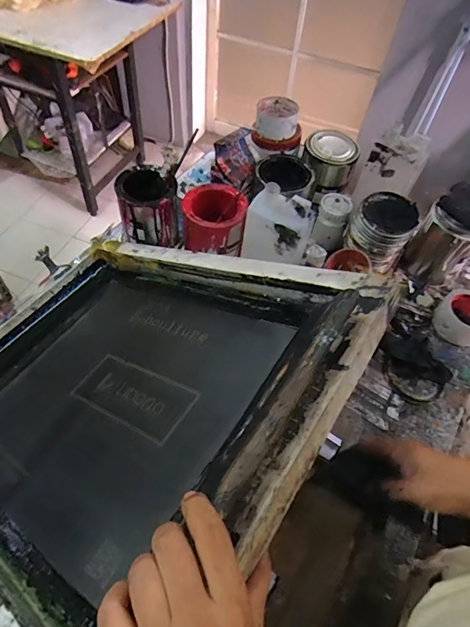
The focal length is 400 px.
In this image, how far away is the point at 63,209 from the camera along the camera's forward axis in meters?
2.005

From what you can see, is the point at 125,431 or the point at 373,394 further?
the point at 373,394

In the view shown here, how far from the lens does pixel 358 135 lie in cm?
228.6

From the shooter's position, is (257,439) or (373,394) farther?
(373,394)

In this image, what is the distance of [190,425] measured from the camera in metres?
0.422

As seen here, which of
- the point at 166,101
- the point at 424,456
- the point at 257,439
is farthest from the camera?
the point at 166,101

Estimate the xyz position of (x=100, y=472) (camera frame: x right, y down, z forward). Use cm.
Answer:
(-13.9, 16.5, 41.4)

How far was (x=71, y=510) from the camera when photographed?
394 millimetres

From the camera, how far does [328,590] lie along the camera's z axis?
52.6cm

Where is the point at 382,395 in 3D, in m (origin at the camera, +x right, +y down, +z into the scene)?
(0.253, 0.141, 0.686)

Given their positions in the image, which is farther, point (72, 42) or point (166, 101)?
point (166, 101)

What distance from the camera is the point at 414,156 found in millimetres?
715

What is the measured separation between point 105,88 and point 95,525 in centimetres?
237.1

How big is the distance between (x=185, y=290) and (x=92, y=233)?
1589mm

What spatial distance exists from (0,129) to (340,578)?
2.235 metres

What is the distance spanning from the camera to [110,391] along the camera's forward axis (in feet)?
1.629

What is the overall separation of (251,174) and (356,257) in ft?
0.831

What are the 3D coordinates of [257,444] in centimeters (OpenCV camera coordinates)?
(1.7, 9.7, 29.6)

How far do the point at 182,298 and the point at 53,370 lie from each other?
208mm

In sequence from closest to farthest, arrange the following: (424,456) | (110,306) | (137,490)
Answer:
(137,490), (424,456), (110,306)

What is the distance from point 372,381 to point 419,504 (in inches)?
11.09

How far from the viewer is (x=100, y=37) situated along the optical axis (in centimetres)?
154.0

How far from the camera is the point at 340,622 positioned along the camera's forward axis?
512mm
